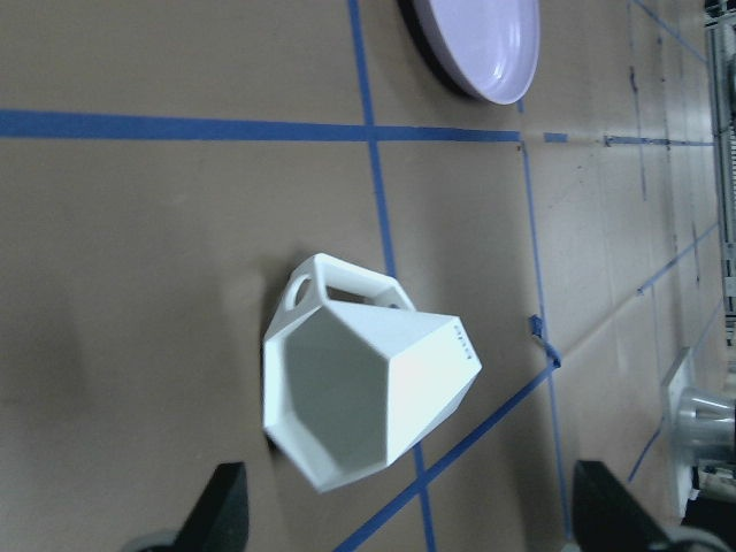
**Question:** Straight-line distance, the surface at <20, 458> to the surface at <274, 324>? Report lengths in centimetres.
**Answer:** 11.4 centimetres

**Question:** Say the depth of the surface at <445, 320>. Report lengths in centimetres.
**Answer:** 29.5 centimetres

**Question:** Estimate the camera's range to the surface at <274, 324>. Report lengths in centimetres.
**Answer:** 26.0 centimetres

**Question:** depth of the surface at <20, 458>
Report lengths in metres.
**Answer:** 0.182 metres

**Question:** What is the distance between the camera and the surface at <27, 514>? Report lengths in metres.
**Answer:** 0.183 metres

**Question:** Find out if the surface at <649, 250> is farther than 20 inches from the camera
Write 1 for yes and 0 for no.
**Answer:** 1

